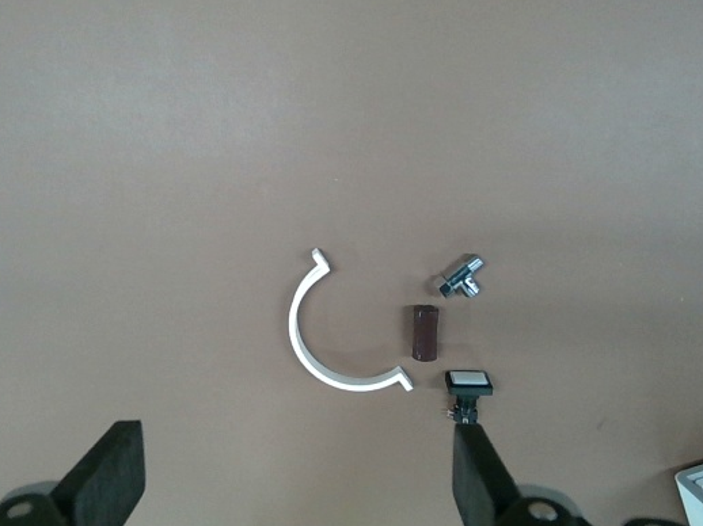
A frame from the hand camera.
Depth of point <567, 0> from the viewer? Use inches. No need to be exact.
Roughly 22 inches from the viewpoint.
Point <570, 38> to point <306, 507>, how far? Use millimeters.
Somewhere around 642 millimeters.
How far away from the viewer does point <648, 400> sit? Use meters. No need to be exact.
Maybe 0.65 meters.
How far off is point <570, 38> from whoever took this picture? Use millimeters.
Around 569 millimeters.
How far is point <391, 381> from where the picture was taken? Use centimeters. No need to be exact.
The camera is 63 centimeters from point <391, 381>.
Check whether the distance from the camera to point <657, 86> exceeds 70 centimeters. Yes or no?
No
